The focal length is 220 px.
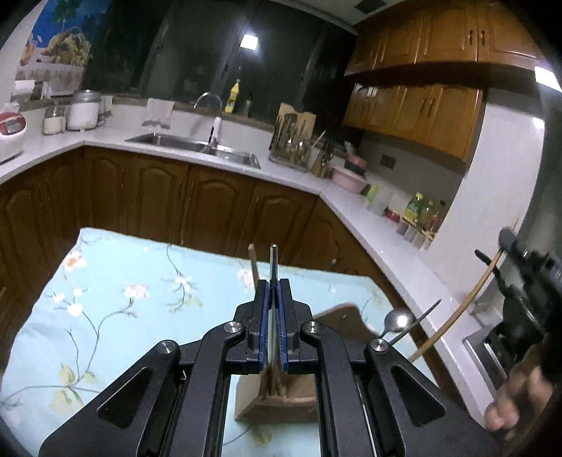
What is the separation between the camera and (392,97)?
0.999 metres

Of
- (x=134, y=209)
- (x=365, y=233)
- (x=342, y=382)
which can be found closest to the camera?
(x=342, y=382)

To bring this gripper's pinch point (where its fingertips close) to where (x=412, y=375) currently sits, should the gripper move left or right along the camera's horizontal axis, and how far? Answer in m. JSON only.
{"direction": "right", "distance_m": 0.045}

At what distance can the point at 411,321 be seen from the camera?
7.74 inches

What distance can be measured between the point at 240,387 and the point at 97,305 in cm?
25.6

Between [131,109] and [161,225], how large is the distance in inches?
39.73

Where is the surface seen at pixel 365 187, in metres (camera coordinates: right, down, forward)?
(0.716, -0.327, 1.506)

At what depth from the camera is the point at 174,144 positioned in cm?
118.8

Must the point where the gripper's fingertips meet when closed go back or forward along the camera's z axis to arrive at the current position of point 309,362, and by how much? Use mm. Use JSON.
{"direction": "back", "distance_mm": 68}

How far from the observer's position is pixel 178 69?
1.270 m

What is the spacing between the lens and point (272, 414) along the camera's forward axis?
15.9 cm

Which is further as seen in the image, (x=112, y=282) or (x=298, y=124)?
(x=298, y=124)

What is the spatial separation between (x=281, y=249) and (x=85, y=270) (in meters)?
1.141

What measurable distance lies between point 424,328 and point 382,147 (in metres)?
1.484

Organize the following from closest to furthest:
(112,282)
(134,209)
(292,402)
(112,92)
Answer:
1. (292,402)
2. (112,282)
3. (134,209)
4. (112,92)

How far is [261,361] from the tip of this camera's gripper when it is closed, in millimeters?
68

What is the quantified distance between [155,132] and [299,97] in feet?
3.786

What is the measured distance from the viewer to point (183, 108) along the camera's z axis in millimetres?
1311

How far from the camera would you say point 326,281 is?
0.523 metres

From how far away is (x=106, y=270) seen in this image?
1.041 ft

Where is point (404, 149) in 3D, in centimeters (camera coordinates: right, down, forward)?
(93.9, -56.9, 123.9)

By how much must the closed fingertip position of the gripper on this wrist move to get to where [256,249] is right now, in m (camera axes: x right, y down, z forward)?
(-0.085, 0.078, 1.198)

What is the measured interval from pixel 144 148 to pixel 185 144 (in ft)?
1.192

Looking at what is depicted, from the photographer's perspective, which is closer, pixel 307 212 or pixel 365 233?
pixel 365 233

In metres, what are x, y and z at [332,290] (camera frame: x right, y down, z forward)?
(0.149, 0.144, 0.498)

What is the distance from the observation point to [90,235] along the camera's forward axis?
0.366 meters

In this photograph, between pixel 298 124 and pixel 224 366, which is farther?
pixel 298 124
